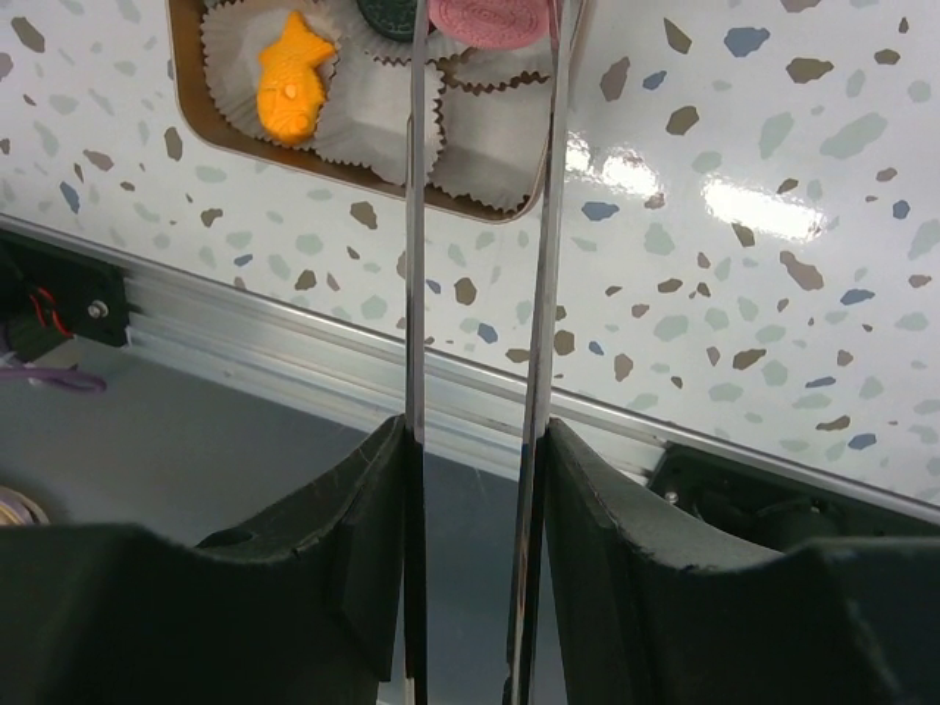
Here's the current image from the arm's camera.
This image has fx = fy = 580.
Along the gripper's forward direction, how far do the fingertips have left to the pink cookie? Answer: 0.135 m
